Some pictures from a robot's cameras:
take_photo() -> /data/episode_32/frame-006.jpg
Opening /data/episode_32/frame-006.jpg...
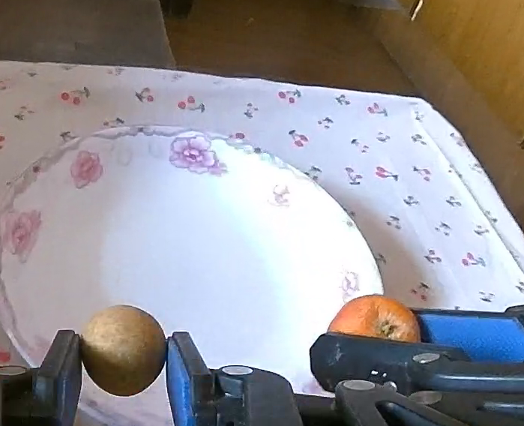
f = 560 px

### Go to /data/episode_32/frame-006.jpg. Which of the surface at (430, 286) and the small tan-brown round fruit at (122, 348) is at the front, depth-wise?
the small tan-brown round fruit at (122, 348)

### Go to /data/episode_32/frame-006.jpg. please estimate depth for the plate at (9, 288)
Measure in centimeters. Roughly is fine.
roughly 21 cm

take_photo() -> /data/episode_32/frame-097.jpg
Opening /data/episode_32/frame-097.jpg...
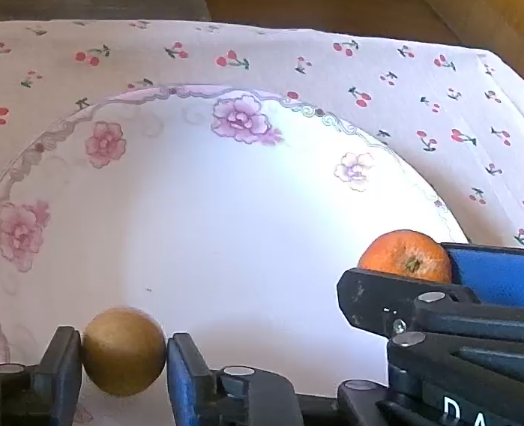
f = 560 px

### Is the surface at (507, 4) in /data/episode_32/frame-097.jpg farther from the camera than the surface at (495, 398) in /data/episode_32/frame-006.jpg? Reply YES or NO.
YES

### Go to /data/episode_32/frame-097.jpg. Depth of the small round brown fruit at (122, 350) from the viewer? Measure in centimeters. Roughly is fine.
roughly 14 cm

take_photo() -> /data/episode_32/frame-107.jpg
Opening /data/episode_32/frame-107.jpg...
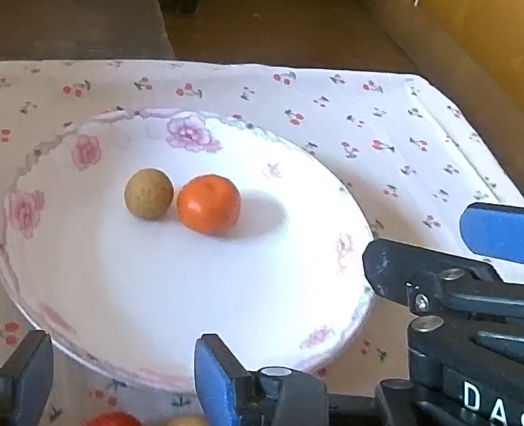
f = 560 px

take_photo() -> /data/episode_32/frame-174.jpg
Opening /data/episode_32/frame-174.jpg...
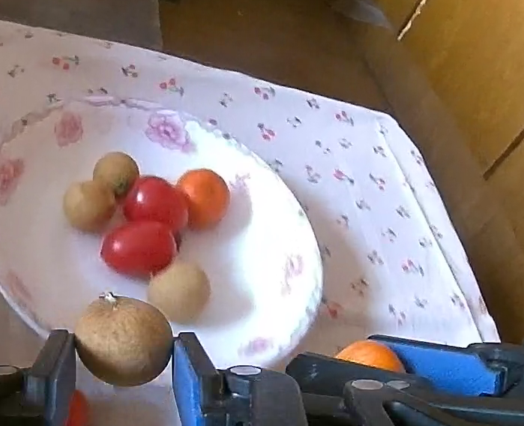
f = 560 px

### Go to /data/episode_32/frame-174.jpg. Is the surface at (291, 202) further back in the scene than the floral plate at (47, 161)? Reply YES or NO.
YES

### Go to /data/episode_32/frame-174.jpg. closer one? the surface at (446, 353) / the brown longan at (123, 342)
the brown longan at (123, 342)

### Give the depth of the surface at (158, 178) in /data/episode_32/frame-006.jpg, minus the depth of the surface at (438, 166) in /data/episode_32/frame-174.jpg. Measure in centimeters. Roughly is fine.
-73 cm

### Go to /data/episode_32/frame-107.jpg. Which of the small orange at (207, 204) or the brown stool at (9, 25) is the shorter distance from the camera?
the small orange

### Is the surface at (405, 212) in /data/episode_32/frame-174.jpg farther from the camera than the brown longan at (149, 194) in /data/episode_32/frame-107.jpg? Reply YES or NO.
YES

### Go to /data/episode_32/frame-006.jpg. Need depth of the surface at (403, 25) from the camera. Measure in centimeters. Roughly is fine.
roughly 117 cm

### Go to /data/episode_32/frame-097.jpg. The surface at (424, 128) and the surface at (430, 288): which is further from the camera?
the surface at (424, 128)

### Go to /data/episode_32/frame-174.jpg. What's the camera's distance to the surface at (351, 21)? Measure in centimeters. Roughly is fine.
roughly 135 cm

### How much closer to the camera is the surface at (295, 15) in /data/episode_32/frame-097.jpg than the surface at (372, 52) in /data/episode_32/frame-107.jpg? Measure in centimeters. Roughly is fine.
22 cm

